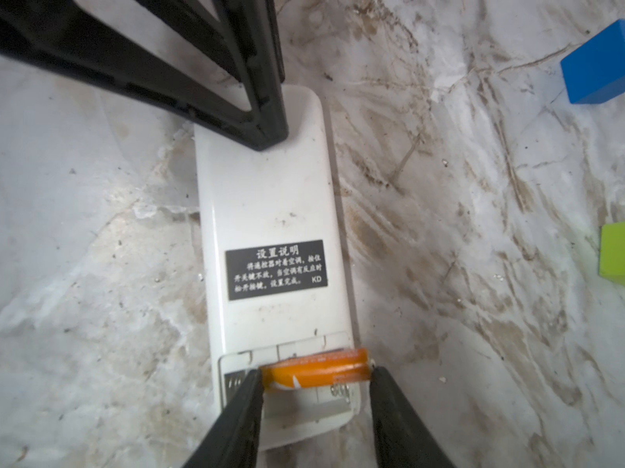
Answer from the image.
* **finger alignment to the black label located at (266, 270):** left: 2 cm; up: 3 cm
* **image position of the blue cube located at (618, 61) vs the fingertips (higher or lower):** higher
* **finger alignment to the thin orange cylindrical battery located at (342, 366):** right: 1 cm; up: 1 cm
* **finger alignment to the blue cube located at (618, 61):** right: 17 cm; up: 10 cm
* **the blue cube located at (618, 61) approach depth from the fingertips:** 11 cm
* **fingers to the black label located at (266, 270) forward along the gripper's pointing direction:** 2 cm
